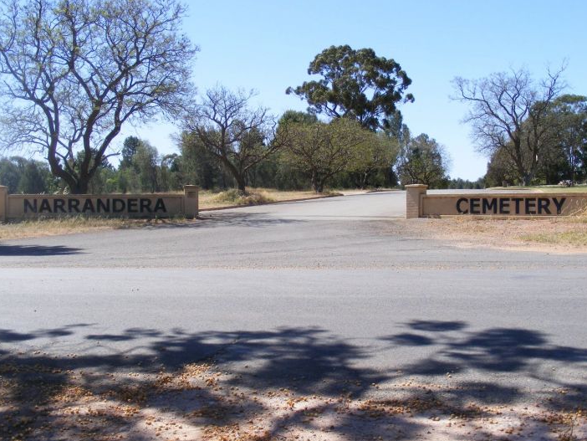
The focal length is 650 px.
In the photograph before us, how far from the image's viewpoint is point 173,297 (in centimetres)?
961

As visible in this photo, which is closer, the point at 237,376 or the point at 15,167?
the point at 237,376

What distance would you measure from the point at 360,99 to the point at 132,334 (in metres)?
68.7

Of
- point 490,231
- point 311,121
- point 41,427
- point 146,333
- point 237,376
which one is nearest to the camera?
point 41,427

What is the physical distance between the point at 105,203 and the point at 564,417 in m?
26.8

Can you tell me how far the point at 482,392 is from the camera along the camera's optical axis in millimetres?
5244

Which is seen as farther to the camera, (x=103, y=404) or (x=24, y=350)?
(x=24, y=350)

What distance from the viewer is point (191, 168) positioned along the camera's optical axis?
6702cm

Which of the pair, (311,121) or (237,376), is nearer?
(237,376)

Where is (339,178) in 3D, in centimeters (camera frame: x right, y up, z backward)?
(498, 457, -7048)

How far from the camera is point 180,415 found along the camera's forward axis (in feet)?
16.3

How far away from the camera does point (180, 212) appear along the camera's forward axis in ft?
97.4

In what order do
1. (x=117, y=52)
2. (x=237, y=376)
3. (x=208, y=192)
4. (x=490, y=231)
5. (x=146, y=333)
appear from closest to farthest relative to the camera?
1. (x=237, y=376)
2. (x=146, y=333)
3. (x=490, y=231)
4. (x=117, y=52)
5. (x=208, y=192)

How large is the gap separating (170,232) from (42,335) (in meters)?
16.5

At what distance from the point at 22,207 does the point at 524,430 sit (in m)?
28.0

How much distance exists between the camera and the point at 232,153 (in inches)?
1687

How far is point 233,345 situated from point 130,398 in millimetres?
1633

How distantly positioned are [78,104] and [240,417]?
29.6 meters

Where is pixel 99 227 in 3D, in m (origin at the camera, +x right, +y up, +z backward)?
(-7.73, -0.27, -25.83)

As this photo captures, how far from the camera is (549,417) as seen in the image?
15.6 feet

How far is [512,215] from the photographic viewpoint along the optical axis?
25.0 meters

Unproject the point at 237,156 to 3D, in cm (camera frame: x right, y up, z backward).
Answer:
(-372, 431, -4319)

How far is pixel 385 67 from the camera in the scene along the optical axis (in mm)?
73979
